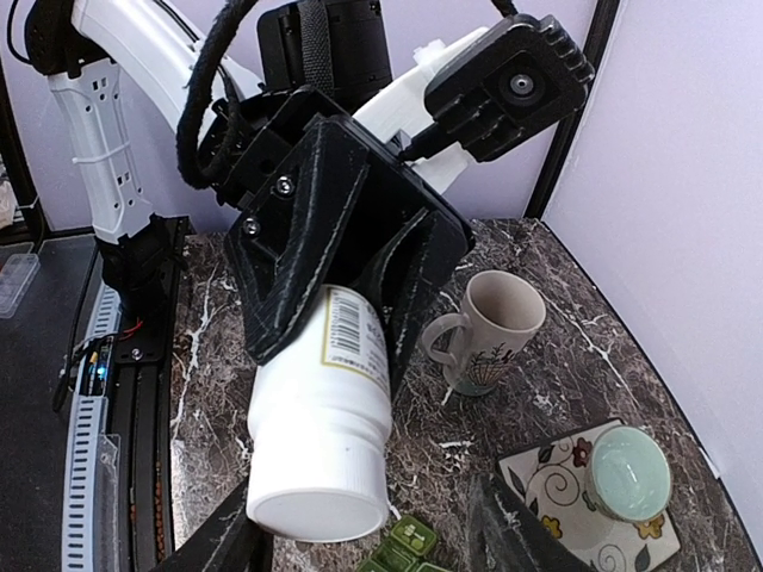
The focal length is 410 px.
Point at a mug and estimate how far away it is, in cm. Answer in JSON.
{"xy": [502, 300], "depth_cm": 45.7}
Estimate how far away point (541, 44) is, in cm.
9.9
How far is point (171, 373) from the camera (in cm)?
45.2
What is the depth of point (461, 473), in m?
0.413
